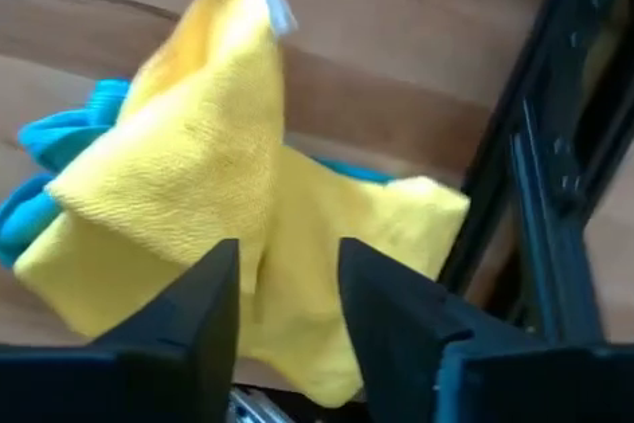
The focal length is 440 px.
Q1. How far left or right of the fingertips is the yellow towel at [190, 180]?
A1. left: 3.8 cm

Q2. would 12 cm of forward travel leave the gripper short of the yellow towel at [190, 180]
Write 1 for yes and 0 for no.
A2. 0

